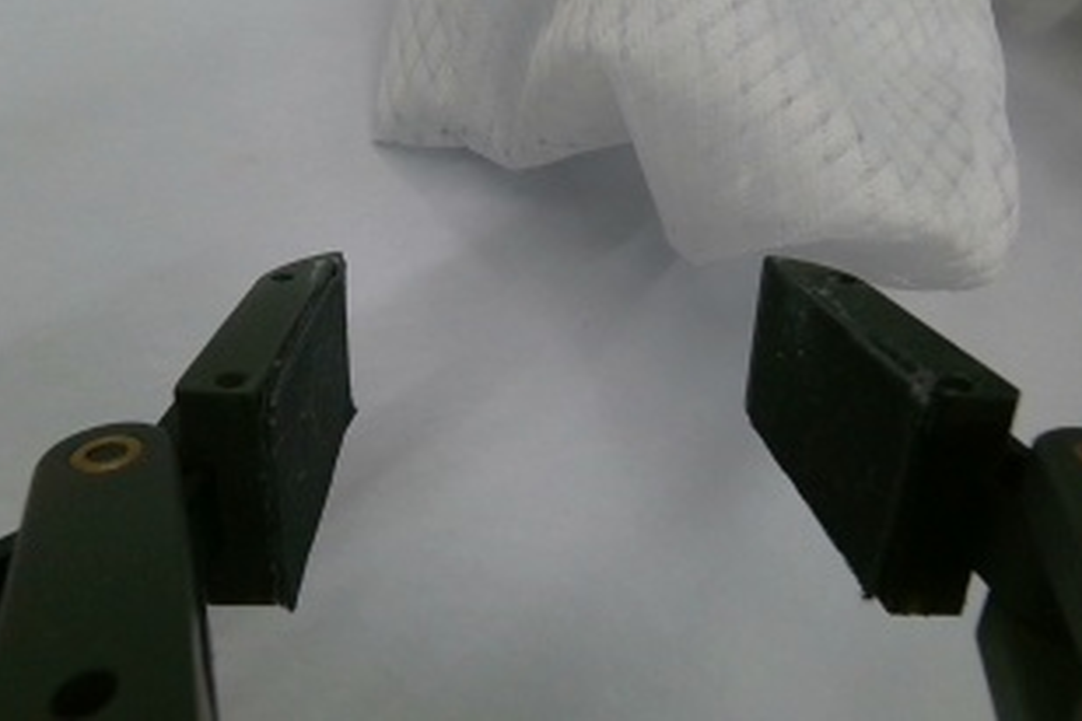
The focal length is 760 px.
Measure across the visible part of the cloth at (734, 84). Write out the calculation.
Physical size ≈ 12.2 cm
Edges: (383, 84), (1003, 84)
Apparent size = 1003 - 383 = 620 px
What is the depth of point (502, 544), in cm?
14.7
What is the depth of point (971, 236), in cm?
12.5
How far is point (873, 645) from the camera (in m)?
0.159
